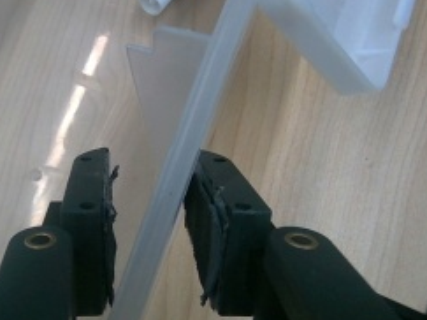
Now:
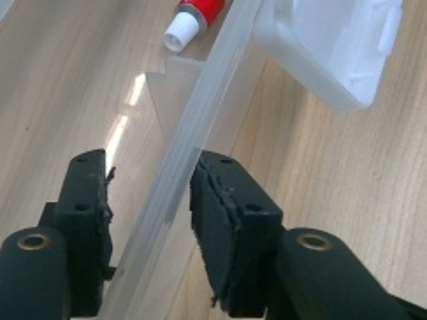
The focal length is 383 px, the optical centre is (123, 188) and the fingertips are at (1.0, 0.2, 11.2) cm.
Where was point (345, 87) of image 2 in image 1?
[356, 64]
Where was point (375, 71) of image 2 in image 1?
[389, 47]
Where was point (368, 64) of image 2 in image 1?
[380, 38]
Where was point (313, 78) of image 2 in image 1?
[322, 53]
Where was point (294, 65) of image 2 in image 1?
[302, 38]
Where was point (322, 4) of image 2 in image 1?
out of view
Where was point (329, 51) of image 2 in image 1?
[337, 21]
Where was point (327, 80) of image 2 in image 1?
[338, 55]
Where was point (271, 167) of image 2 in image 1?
[257, 150]
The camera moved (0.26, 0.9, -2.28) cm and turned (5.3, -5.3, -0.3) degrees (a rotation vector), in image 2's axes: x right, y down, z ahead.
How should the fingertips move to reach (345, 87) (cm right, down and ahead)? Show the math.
Same point in image 1: (356, 64)
Lens distortion: small
Without the rotation = (356, 64) rotated by (-5.3, 5.3, 0.3) degrees = (401, 97)
Disparity in x = 401 - 345 = 56 px
Pixels from centre = 401 - 123 = 278 px
Depth = (focal length × move right - pixels from centre × move ahead) / disparity = (383 × 0.26 - 278 × (-2.28)) / 56 = (99.58 - (-633.84)) / 56 = 733.42 / 56 = 13.1 cm
Right of the camera = (x - centre x) × depth / focal length = (345 - 123) × 13.1 / 383 = 7.6 cm
Down from the camera = (y - centre y) × depth / focal length = (87 - 188) × 13.1 / 383 = -3.5 cm
Offset = (right, down, depth) - fingertips = (7.6, -3.5, 13.1) - (1.0, 0.2, 11.2) = (6.6, -3.7, 1.9) cm
Between the fingers? no
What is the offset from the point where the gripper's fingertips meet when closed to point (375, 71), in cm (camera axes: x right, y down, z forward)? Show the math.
Same point in image 1: (389, 47)
Lens distortion: small
Without the rotation = (389, 47) rotated by (-5.3, 5.3, 0.3) degrees = (437, 79)
Disparity in x = 437 - 375 = 62 px
Pixels from centre = 437 - 123 = 314 px
Depth = (focal length × move right - pixels from centre × move ahead) / disparity = (383 × 0.26 - 314 × (-2.28)) / 62 = (99.58 - (-715.92)) / 62 = 815.5 / 62 = 13.2 cm
Right of the camera = (x - centre x) × depth / focal length = (375 - 123) × 13.2 / 383 = 8.7 cm
Down from the camera = (y - centre y) × depth / focal length = (71 - 188) × 13.2 / 383 = -4.0 cm
Offset = (right, down, depth) - fingertips = (8.7, -4.0, 13.2) - (1.0, 0.2, 11.2) = (7.7, -4.2, 2.0) cm
Between the fingers? no
